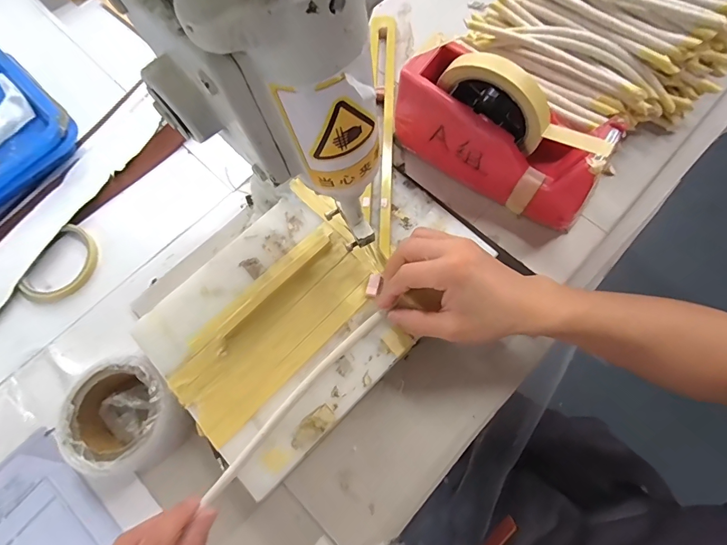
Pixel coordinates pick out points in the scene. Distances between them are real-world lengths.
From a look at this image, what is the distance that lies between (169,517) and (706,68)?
60.8cm

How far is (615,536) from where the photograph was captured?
30.6 centimetres

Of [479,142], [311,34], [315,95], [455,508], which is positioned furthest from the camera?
[455,508]

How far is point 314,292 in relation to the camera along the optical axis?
39.1cm

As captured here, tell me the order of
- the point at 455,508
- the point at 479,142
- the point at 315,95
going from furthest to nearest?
the point at 455,508
the point at 479,142
the point at 315,95

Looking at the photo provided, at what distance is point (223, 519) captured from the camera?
38.9 centimetres

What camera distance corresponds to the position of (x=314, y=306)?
1.276 ft

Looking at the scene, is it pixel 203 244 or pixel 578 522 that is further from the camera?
pixel 203 244

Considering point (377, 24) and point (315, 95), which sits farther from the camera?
point (377, 24)

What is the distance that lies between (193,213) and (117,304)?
130 mm

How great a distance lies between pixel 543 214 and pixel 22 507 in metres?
0.565

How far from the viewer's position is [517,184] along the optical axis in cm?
35.9

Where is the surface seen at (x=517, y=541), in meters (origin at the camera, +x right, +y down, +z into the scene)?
(0.169, 0.293, 0.443)

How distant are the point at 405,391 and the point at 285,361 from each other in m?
0.124

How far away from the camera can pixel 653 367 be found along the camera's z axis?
34.4 cm

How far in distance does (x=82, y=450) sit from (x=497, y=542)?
0.416 metres

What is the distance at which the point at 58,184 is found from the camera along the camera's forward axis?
512 mm

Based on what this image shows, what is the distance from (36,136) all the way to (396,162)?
43.8cm

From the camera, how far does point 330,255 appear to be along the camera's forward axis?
397 millimetres

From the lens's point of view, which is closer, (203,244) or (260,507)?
(260,507)

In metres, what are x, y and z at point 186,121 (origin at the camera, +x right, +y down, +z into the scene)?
(-0.086, -0.074, 0.204)

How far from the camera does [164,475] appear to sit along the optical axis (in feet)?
1.345

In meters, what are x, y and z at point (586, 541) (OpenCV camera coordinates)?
(0.180, 0.216, 0.323)
